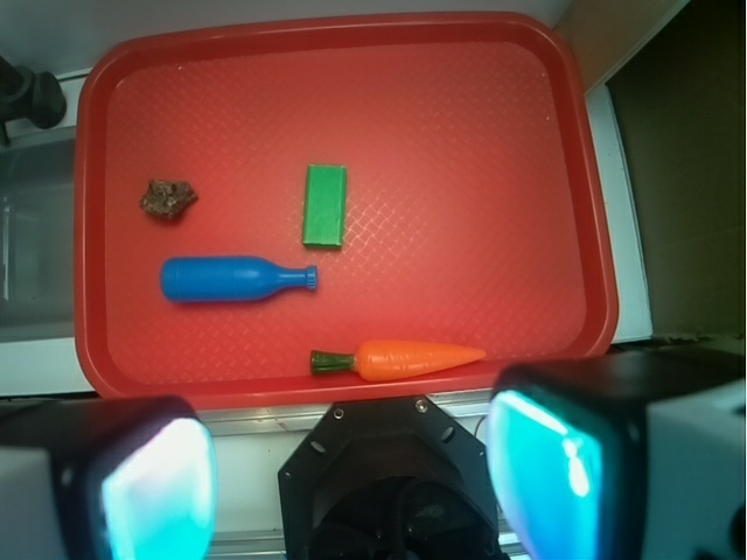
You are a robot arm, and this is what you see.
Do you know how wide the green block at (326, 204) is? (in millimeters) 29 millimeters
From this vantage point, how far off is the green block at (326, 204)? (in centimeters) 27.8 centimeters
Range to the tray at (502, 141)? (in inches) 11.7 inches
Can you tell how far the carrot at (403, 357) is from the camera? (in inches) 10.5 inches
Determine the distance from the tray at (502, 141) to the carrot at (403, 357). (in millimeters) 185 millimeters
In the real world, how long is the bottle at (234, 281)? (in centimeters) 10.9 centimeters
